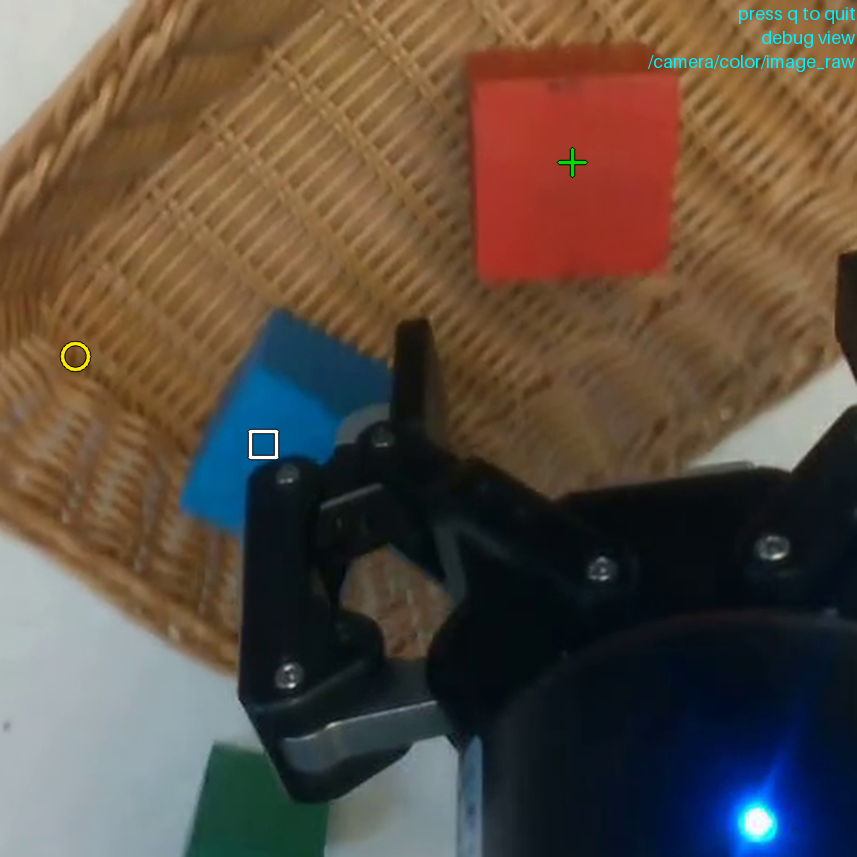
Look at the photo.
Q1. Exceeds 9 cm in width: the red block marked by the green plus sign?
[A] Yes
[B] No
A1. [B]

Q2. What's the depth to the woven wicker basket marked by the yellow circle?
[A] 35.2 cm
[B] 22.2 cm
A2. [A]

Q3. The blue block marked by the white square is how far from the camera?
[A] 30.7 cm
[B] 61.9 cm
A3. [A]

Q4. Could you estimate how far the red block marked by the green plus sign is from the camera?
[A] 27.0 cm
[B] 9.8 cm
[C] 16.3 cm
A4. [A]

